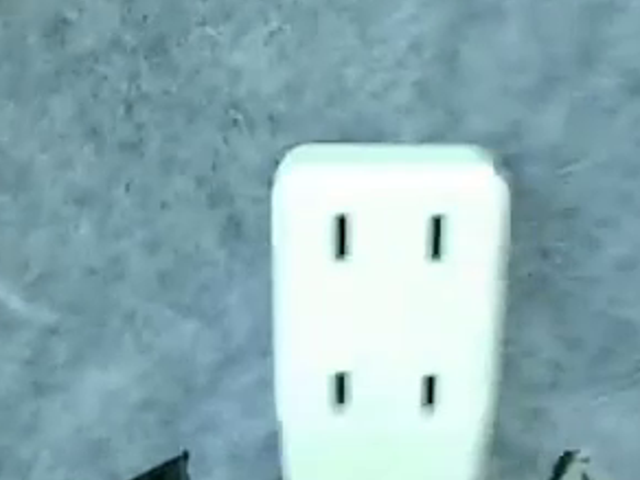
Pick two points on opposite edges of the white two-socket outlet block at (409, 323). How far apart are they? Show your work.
Physical size: about 3.1 cm
Edge pixels: (272, 319), (502, 327)
Apparent size = sqrt((502 - 272)^2 + (327 - 319)^2) = 230 px
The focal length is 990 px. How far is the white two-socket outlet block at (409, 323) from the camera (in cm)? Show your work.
Depth = focal length * physical size / apparent size = 990 * 3.1 / 230 = 13.3 cm
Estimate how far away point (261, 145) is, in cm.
14.3
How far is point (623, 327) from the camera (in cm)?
14.8
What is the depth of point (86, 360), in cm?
15.7
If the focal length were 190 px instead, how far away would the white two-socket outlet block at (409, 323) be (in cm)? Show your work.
Depth = focal length * physical size / apparent size = 190 * 3.1 / 230 = 2.6 cm
